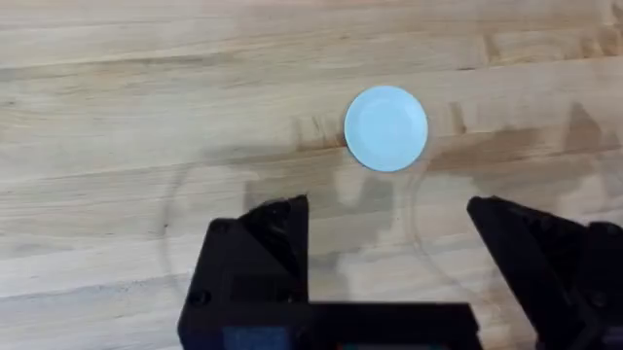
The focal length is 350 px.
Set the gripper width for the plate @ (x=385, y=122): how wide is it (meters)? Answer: Just about 0.113 m.
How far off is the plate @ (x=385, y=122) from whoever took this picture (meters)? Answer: 0.476 m from the camera.
